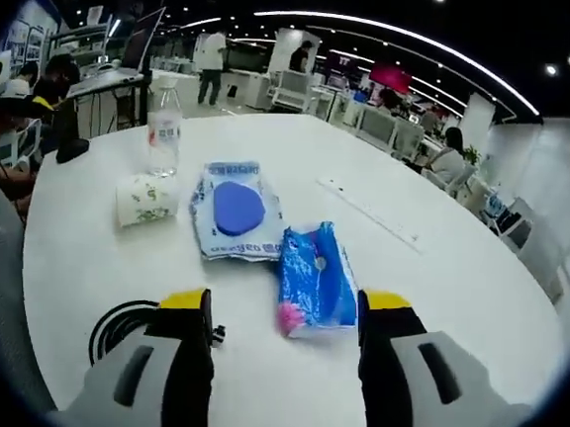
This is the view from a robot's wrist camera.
[request] Quick check: how far is the blue wipes pack at (x=314, y=279) from the paper cup at (x=146, y=198)? Answer in a sentence.
[reply] The distance from the blue wipes pack at (x=314, y=279) to the paper cup at (x=146, y=198) is 217 millimeters.
[request] Looking at this photo, what's the depth of the blue wipes pack at (x=314, y=279)? Answer in a sentence.
[reply] The distance between the lens and the blue wipes pack at (x=314, y=279) is 223 millimeters.
[request] Measure the straight-line distance from point (x=418, y=103) to point (x=401, y=203). Answer in a sentence.
[reply] The Euclidean distance from point (x=418, y=103) to point (x=401, y=203) measures 5917 millimeters.
[request] Find the distance between the paper cup at (x=146, y=198) and the camera. Answer in a sentence.
[reply] In this image, the depth of the paper cup at (x=146, y=198) is roughly 211 millimeters.
[request] distance from camera to point (x=418, y=103)? Answer in a sentence.
[reply] Point (x=418, y=103) lies at roughly 4330 millimeters from the camera.
[request] What's the z-distance of point (x=401, y=203) from the camera? Answer in a sentence.
[reply] The camera sees point (x=401, y=203) at a depth of 498 millimeters.
[request] Would point (x=153, y=155) be more than 100 millimeters from the camera in this shot? Return a boolean.
[reply] true
[request] Is point (x=253, y=81) nearer the camera than point (x=258, y=331), or is it the reverse? Answer in a sentence.
[reply] Between point (x=253, y=81) and point (x=258, y=331), the one that comes first in depth is point (x=258, y=331).
